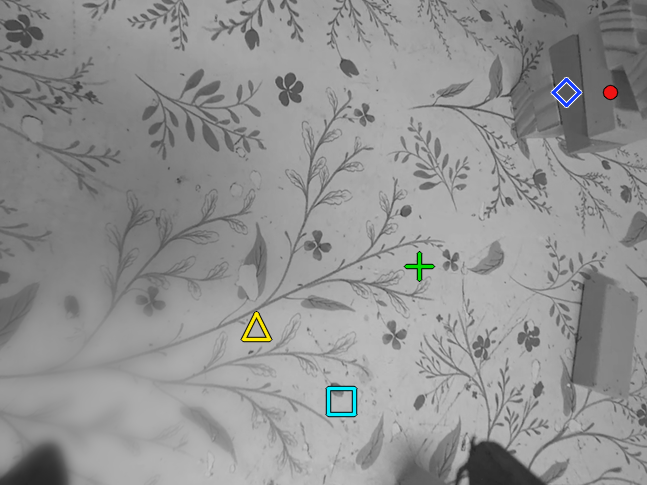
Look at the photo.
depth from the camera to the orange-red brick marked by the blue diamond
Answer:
10.1 in
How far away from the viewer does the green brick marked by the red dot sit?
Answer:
9.2 in
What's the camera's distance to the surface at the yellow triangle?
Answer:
8.2 in
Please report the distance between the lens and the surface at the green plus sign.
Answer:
9.8 in
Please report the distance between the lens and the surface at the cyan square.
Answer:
8.8 in
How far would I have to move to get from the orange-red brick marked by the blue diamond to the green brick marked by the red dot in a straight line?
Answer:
1.0 in
